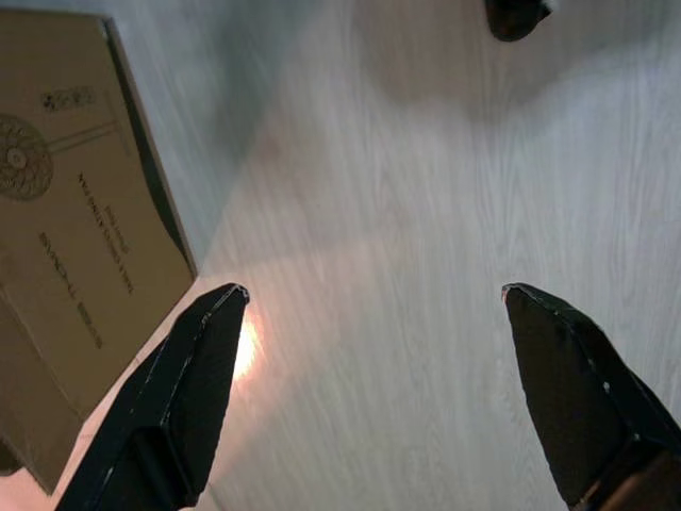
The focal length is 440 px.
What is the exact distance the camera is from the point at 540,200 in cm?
61.7

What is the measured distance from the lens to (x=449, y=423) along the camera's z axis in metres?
0.83

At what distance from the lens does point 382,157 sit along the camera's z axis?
24.24 inches

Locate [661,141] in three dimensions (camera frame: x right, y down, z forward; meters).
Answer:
(0.412, -0.147, 0.557)

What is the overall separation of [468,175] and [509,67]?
0.477 feet

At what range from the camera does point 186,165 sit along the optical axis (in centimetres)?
65.1

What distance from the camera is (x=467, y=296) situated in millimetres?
696

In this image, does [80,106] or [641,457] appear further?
[80,106]

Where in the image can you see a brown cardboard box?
(75,233)

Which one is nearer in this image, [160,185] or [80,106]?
[80,106]

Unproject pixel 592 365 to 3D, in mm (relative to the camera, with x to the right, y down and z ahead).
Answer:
(44, 20, 76)

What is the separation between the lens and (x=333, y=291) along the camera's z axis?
0.73 meters

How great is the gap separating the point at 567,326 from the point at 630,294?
0.70m

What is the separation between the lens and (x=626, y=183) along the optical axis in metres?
0.59

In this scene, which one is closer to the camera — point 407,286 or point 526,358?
point 526,358

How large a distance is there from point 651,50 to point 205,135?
0.58 meters

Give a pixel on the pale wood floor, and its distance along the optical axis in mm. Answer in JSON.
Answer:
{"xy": [425, 214], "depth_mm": 646}

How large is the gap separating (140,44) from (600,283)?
29.60 inches

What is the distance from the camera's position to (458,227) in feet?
2.13
